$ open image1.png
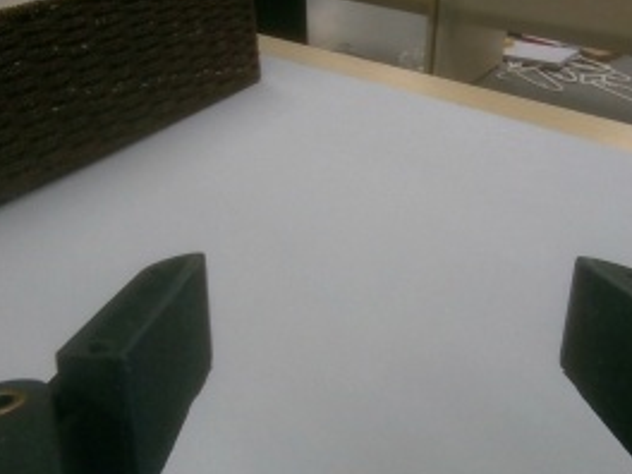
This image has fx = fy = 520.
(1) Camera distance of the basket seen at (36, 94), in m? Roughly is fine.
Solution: 0.38 m
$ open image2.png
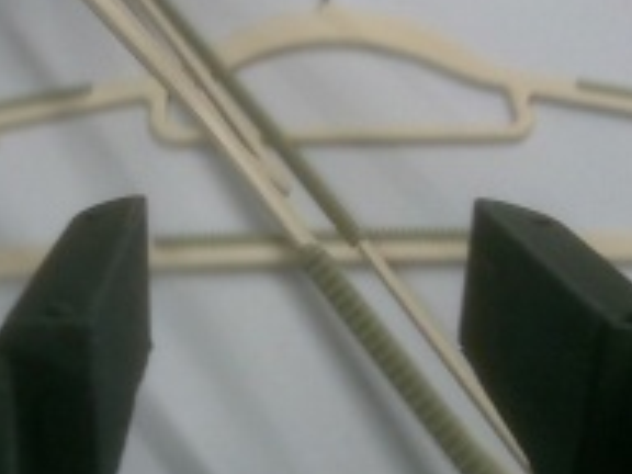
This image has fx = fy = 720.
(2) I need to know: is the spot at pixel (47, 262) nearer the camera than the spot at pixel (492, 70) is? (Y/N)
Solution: Y
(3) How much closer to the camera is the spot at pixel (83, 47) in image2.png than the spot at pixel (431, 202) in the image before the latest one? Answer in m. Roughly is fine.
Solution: 0.08 m
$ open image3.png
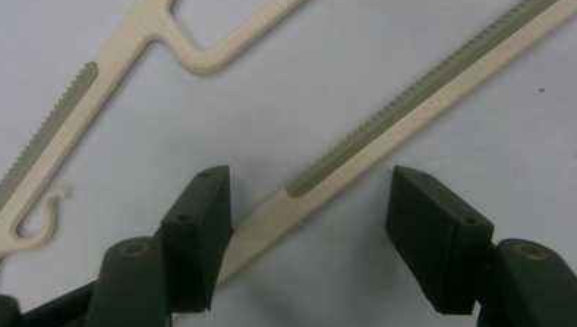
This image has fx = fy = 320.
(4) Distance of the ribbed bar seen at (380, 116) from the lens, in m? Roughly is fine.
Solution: 0.11 m
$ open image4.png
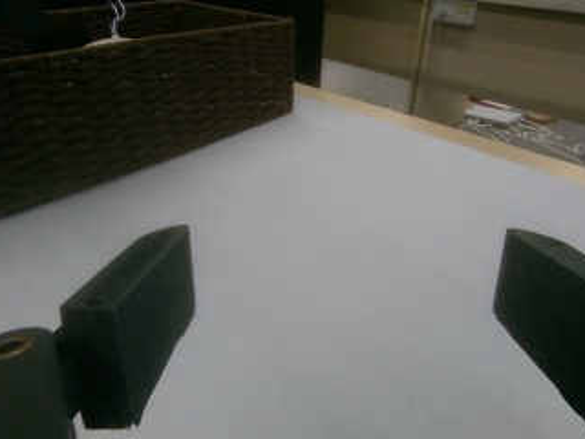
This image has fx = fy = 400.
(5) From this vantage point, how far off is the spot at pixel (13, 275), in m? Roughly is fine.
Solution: 0.29 m
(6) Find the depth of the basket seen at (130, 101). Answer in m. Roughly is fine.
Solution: 0.39 m
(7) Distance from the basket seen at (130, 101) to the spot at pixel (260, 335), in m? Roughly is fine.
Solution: 0.27 m
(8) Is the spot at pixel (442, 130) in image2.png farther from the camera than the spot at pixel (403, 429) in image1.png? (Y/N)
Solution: Y
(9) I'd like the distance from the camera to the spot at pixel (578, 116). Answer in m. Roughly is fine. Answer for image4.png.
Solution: 1.41 m
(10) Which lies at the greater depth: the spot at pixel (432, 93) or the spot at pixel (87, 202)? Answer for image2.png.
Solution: the spot at pixel (432, 93)
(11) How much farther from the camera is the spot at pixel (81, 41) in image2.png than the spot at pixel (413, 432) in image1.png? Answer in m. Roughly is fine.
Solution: 0.06 m
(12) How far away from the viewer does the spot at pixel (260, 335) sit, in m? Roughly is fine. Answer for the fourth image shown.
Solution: 0.25 m
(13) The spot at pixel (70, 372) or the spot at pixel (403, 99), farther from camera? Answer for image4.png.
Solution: the spot at pixel (403, 99)
